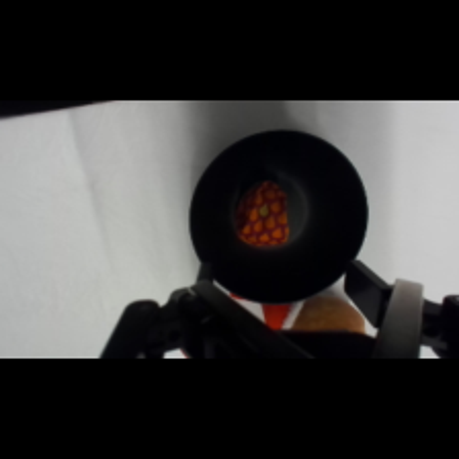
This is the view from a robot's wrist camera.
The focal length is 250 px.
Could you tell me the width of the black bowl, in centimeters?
Something like 17.7cm.
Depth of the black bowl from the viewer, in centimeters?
It's about 28.8cm away.
